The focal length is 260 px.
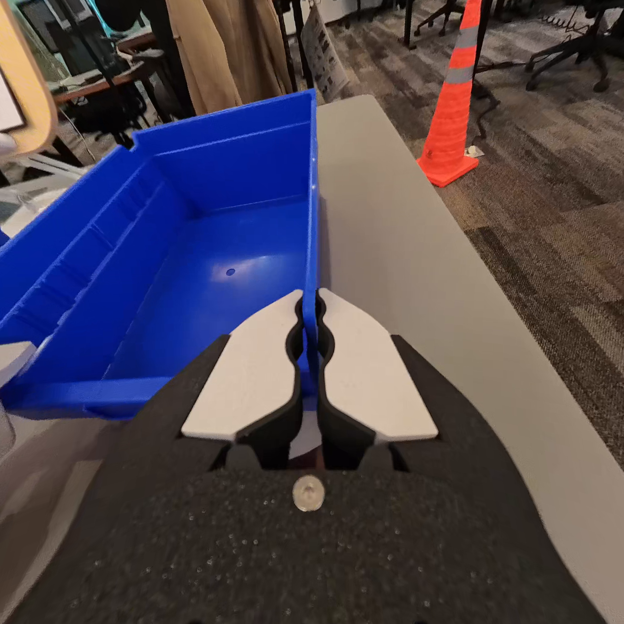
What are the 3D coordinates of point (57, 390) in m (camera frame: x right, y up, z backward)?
(-0.150, -0.046, -0.154)

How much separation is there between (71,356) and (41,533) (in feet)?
0.373

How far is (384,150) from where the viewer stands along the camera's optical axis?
0.367m

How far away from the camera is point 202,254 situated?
303 mm

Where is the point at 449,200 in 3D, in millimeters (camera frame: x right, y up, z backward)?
(731, 591, -1391)

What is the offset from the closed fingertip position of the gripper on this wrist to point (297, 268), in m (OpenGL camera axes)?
(-0.014, 0.033, -0.115)

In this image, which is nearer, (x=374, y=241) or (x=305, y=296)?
(x=305, y=296)

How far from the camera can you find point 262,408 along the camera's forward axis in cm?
6.9

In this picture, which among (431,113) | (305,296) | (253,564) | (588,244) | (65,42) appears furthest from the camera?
(65,42)

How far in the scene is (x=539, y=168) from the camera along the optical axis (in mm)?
1395

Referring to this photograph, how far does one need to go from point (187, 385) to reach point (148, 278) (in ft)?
0.846

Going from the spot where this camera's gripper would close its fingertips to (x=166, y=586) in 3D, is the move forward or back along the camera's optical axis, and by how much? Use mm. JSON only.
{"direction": "back", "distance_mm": 105}

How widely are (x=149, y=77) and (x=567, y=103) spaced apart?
2.811 m

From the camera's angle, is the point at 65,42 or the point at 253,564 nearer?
the point at 253,564

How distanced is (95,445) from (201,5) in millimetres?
1657

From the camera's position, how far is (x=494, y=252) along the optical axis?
113.9 cm

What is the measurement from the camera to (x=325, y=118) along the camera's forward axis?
0.478 metres

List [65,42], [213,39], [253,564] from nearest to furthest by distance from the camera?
[253,564] → [213,39] → [65,42]

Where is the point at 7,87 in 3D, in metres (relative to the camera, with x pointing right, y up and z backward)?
(-0.329, 0.243, -0.283)

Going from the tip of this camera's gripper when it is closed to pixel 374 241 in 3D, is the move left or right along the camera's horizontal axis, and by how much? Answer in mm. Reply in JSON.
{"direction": "right", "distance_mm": 64}

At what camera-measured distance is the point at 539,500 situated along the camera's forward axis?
0.132 metres

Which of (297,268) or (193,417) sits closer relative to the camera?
(193,417)

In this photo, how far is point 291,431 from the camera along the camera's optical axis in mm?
75

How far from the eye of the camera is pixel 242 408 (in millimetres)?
69

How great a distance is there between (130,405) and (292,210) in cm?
26.1

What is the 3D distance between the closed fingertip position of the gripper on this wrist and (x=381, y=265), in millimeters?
125

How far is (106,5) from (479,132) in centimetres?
209.2
